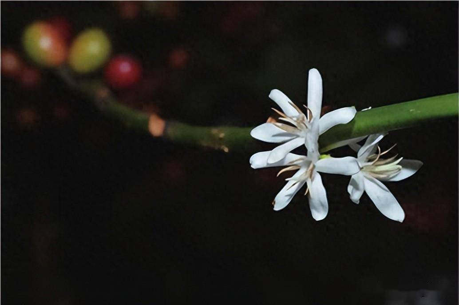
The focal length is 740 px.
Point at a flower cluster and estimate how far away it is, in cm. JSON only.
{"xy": [316, 163], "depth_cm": 19.7}
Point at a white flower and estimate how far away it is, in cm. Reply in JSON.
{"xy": [306, 178], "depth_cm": 20.2}
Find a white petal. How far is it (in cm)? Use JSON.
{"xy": [263, 160], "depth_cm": 20.1}
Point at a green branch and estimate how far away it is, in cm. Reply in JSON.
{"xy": [244, 138], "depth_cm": 22.6}
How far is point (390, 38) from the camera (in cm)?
33.5
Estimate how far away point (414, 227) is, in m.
0.332
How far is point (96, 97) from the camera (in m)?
0.314
